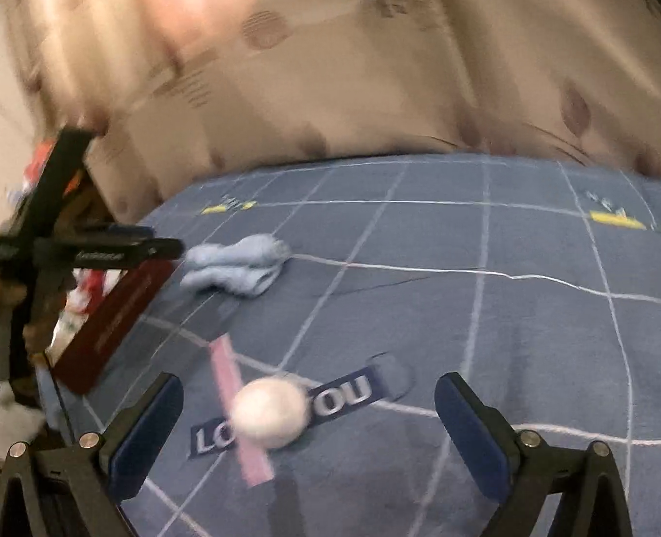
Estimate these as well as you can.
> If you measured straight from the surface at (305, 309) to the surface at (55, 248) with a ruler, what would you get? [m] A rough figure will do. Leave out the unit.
0.20
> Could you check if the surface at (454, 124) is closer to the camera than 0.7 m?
yes
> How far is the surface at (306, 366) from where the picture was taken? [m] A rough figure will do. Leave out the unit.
0.20
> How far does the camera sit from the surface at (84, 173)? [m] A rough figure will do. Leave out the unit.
0.77
